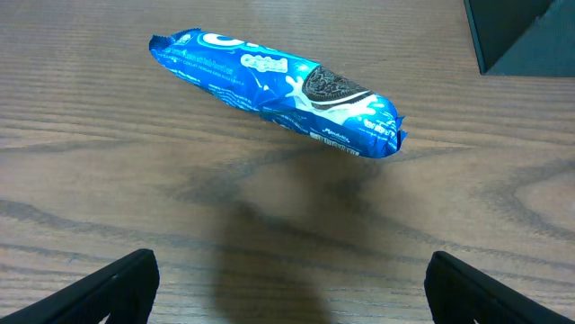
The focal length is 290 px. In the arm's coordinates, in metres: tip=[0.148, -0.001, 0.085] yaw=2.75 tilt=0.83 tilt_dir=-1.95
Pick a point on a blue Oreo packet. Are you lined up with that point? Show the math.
Blue Oreo packet: at (276, 85)
Where the gripper would land if it went straight down: (288, 271)
Error right in the picture ≈ -0.010 m
Error up in the picture ≈ 0.115 m
Picture right, in the arm's axes = (cos(yaw), sin(yaw)) = (cos(2.75), sin(2.75)) = (-0.924, 0.382)
Picture up, in the arm's axes = (-sin(yaw), cos(yaw)) = (-0.382, -0.924)
Move = error right × picture right + error up × picture up = -0.010 × (-0.924, 0.382) + 0.115 × (-0.382, -0.924) = (-0.035, -0.110) m
Goal = tip + move = (0.148, -0.001) + (-0.035, -0.110) = (0.113, -0.111) m
Length of the move = √((-0.035)² + (-0.110)²) = 0.115 m
Lined up (within 0.02 m)? 0.115 ≥ 0.02, so no
